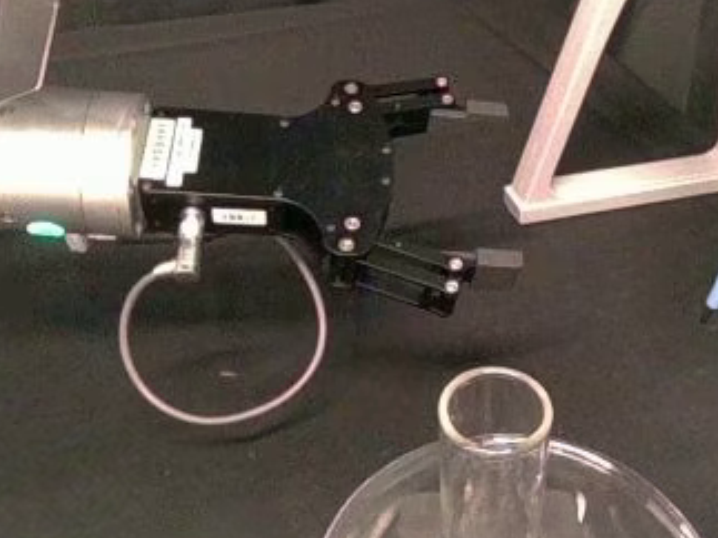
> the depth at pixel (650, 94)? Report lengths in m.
Maybe 0.633 m.
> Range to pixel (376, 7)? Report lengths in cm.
Estimated at 75.9 cm.
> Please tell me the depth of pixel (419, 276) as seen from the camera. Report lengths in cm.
Roughly 33.8 cm.
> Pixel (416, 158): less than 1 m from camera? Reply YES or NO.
YES
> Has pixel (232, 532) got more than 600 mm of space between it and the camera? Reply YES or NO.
NO
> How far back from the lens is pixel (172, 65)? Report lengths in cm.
67.9 cm or so.
